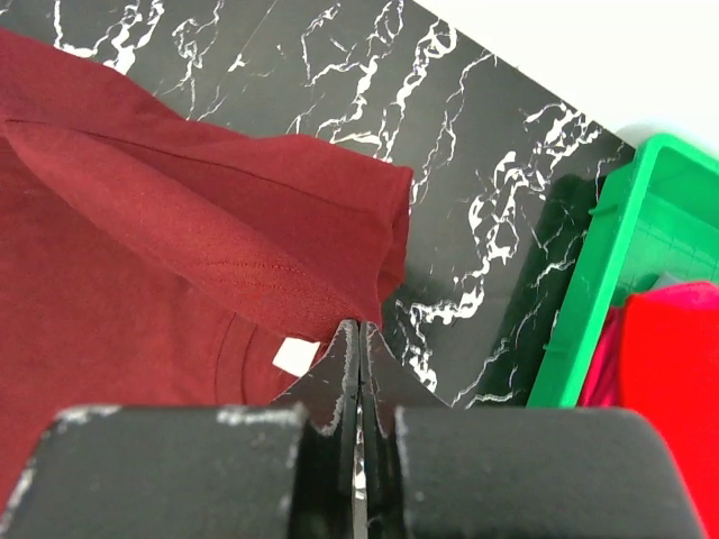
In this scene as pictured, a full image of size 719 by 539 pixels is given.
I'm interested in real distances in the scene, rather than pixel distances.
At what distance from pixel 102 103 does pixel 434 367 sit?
0.30 meters

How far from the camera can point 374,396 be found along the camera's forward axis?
0.278 feet

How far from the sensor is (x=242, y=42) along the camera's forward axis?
1.123 ft

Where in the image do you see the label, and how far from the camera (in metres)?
(296, 354), 0.313 metres

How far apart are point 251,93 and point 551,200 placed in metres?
0.27

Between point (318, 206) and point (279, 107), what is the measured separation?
133 mm

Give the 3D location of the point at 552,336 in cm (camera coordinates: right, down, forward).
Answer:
(15.8, 5.2, 36.8)

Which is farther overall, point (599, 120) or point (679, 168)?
point (599, 120)

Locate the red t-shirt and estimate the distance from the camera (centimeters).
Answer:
(673, 359), 31.3 centimeters

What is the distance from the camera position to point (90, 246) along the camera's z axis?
30.6 cm

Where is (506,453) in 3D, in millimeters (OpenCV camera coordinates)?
(10, 13, 32)

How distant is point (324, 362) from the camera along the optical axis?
0.11 m

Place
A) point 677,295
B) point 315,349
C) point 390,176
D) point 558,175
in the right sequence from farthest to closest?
point 558,175 > point 677,295 > point 315,349 > point 390,176

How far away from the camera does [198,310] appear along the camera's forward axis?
313 millimetres

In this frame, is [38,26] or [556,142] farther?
[556,142]

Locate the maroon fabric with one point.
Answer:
(135,225)

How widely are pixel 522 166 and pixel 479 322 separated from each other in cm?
14.1

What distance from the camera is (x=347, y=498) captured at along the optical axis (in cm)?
6.2

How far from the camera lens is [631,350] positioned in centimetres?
32.3

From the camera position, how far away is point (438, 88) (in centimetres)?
37.1
